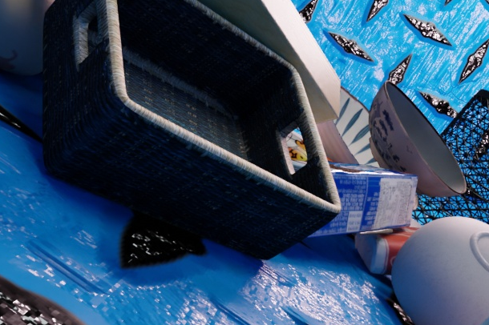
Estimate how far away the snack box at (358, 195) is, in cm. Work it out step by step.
Edge pixels: (310, 235), (416, 176)
True span ≈ 10.7 cm
Apparent span = √((416 - 310)² + (235 - 176)²) = 121 px
Focal length ≈ 740 px
Distance = focal length · true span / apparent span = 740 · 10.7 / 121 = 65.4 cm
